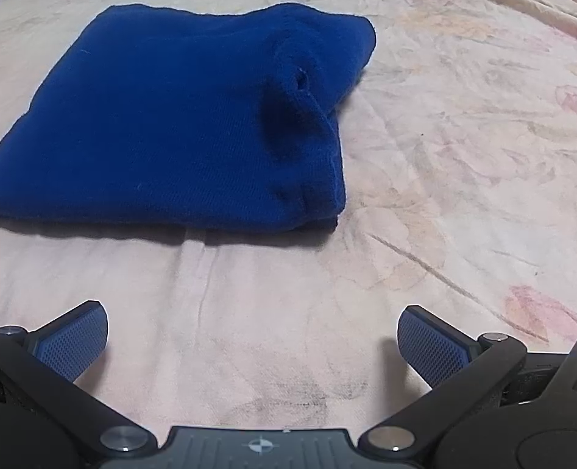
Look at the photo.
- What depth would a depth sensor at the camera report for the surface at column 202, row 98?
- 254mm
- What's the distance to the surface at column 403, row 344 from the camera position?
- 142mm
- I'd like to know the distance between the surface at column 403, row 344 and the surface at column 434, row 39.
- 350mm
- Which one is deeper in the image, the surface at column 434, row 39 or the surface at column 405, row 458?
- the surface at column 434, row 39
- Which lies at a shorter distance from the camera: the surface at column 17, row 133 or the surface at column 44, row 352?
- the surface at column 44, row 352
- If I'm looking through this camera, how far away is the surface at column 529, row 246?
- 200mm
